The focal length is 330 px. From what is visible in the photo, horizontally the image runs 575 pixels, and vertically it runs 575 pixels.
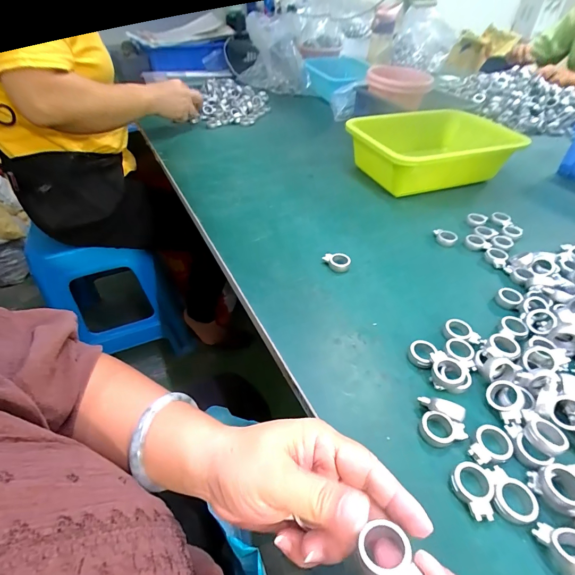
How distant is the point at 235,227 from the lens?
0.455m

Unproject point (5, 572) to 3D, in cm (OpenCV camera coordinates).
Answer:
(-11.2, 11.3, 13.0)

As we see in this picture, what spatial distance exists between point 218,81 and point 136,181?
34.5cm

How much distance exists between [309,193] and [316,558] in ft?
1.557

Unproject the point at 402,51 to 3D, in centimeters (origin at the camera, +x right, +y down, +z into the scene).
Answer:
(43.1, -88.7, 124.2)

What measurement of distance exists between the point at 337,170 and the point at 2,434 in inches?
22.79

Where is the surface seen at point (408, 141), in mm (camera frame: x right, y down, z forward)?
(246, -297, 671)

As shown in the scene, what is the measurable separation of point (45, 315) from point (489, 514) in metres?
0.379

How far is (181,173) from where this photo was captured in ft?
1.970

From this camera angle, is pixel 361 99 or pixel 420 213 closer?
pixel 420 213

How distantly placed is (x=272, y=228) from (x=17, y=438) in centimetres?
35.3

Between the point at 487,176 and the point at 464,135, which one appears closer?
the point at 487,176

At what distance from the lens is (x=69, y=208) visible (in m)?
0.667

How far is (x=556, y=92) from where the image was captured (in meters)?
0.806

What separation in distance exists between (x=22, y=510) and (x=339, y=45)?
1.515 m

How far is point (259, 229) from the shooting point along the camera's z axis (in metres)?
0.457

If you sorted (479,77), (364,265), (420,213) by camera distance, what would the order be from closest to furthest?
1. (364,265)
2. (420,213)
3. (479,77)

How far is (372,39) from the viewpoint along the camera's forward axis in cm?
122.9

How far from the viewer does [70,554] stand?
0.148m

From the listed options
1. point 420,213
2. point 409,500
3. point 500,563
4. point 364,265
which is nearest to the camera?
point 409,500

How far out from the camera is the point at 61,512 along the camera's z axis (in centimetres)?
15.9

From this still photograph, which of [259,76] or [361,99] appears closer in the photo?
[361,99]

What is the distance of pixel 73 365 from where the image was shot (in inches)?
9.98
